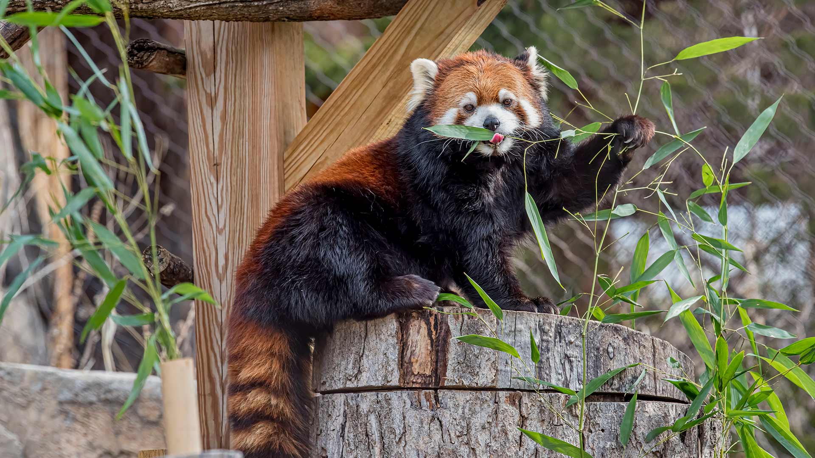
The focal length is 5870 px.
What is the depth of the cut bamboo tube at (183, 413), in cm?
557.2
